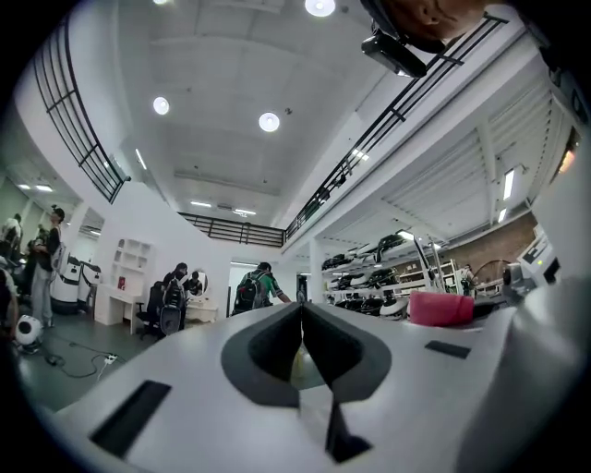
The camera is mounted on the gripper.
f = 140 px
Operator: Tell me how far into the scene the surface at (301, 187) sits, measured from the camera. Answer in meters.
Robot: 4.768 meters
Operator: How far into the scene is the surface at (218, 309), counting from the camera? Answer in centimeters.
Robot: 253.9 centimeters
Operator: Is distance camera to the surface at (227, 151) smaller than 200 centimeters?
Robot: no
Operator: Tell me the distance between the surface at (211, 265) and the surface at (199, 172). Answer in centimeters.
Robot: 403.5 centimeters
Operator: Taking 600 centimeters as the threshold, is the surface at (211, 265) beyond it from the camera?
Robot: no
